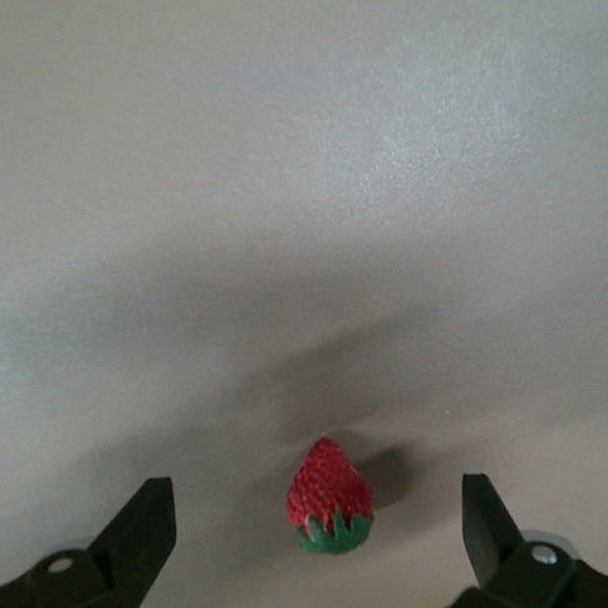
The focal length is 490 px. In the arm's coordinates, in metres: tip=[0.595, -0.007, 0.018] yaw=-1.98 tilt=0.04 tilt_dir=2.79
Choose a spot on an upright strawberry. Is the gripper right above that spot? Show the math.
Upright strawberry: at (328, 495)
Spot straight below the gripper: (322, 452)
Gap right in the image: about 0.003 m
Gap up in the image: about -0.012 m
Image right, in the arm's axes = (cos(yaw), sin(yaw)) = (cos(-1.98), sin(-1.98)) = (-0.398, -0.917)
Image up, in the arm's axes = (-sin(yaw), cos(yaw)) = (0.917, -0.398)
Move = gap right * image right + gap up * image up = 0.003 * (-0.398, -0.917) + (-0.012) * (0.917, -0.398) = (-0.012, 0.002) m
Goal = tip + move = (0.595, -0.007) + (-0.012, 0.002) = (0.583, -0.005) m
Distance to move = sqrt((-0.012)^2 + 0.002^2) = 0.012 m
Lined up (within 0.02 m)? 0.012 < 0.02, so yes
